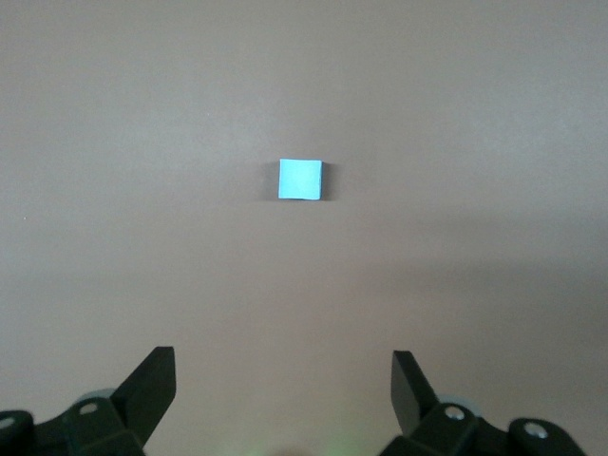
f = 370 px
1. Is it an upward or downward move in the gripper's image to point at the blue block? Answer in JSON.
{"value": "up"}
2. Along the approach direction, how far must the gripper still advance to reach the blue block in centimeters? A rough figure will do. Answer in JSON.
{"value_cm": 39}
